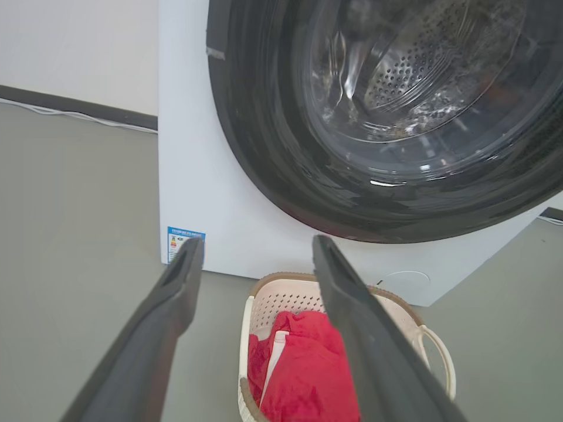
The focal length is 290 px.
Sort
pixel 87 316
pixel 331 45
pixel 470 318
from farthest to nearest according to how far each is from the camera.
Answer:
pixel 470 318
pixel 87 316
pixel 331 45

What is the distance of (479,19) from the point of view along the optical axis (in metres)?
0.313

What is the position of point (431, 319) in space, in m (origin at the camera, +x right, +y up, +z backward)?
(0.329, -0.238, -0.655)

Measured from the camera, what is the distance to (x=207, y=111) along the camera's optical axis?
348 millimetres

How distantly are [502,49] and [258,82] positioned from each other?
28.5cm

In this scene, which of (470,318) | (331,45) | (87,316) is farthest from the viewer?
(470,318)

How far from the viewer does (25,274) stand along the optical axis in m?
0.486

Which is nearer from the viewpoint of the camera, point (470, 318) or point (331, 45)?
point (331, 45)

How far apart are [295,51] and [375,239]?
11.48 inches

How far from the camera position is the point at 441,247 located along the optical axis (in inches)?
20.95

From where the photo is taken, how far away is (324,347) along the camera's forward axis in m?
0.445

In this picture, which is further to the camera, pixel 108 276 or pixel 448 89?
pixel 108 276

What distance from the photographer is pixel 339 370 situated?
16.76 inches

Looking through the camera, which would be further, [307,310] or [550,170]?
[307,310]

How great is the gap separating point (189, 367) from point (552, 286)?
39.41 inches

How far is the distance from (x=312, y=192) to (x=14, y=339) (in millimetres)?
507

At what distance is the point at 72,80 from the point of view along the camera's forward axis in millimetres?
942

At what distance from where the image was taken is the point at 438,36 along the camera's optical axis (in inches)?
12.99

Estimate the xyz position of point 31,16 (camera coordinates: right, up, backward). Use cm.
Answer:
(-78.3, 61.1, -79.4)

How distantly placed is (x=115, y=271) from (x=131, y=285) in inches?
1.91

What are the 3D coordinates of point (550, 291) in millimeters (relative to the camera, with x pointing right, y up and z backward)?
(754, -226, -825)

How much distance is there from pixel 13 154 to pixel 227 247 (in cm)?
67.1

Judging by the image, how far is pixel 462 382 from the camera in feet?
1.857
